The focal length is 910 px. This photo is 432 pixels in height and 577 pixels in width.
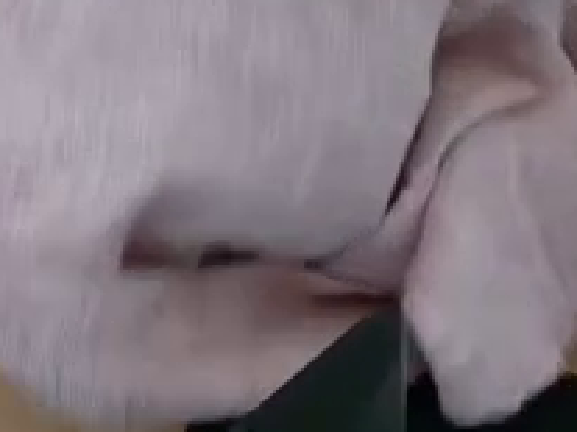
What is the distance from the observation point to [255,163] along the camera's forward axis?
0.873ft

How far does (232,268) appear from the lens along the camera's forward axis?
0.937 feet

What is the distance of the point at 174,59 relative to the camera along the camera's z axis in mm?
267

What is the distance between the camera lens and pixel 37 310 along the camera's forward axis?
0.860ft

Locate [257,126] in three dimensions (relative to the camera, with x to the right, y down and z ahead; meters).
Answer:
(-0.008, -0.026, 0.266)

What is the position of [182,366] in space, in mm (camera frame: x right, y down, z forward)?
(-29, 44, 274)

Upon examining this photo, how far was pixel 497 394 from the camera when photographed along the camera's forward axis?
260 millimetres

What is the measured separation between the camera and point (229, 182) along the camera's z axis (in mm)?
265

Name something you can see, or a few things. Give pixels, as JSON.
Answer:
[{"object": "pink garment", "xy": [190, 112]}]

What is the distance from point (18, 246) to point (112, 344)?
3.7cm

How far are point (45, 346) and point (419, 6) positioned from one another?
14.5 centimetres

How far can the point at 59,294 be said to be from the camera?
261mm

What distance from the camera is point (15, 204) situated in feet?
0.850

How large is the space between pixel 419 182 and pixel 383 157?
0.045 ft
